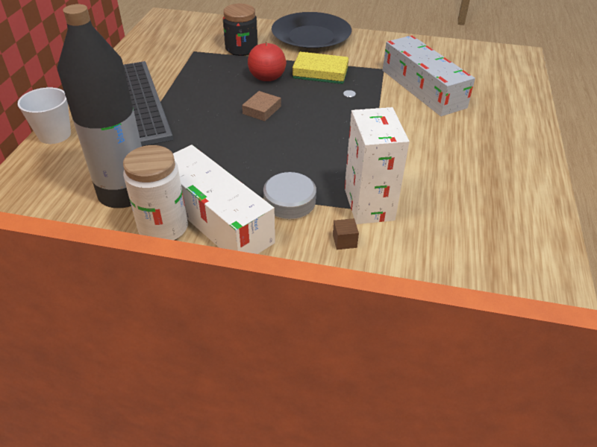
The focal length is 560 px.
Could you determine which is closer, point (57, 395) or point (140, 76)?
point (57, 395)

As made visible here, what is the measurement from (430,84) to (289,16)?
47.5cm

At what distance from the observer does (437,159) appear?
1.019 meters

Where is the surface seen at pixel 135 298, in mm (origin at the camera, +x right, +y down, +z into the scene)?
(-154, 71, 530)

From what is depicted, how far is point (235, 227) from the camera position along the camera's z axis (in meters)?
0.778

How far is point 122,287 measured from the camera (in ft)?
1.716

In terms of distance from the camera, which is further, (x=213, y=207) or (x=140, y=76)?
(x=140, y=76)

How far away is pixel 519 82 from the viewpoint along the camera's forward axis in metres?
1.221

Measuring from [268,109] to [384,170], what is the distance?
1.178ft

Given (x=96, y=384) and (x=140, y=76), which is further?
(x=140, y=76)

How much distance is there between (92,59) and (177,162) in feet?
0.659

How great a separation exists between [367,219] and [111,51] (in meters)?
0.448

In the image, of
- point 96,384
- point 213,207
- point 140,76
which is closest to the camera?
point 96,384

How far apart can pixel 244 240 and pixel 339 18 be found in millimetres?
821

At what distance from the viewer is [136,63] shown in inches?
48.27

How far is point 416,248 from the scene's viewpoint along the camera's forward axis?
0.856 m

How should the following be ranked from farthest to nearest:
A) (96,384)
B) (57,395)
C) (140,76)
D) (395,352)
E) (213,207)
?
(140,76), (213,207), (57,395), (96,384), (395,352)

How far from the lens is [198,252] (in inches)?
18.94

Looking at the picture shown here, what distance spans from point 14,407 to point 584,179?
227.9 centimetres

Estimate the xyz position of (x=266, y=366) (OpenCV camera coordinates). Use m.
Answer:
(-0.032, 0.145, 0.565)

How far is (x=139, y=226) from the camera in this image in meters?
0.840

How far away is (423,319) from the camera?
463 millimetres

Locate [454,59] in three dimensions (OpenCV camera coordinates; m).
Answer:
(0.360, -0.377, 1.291)
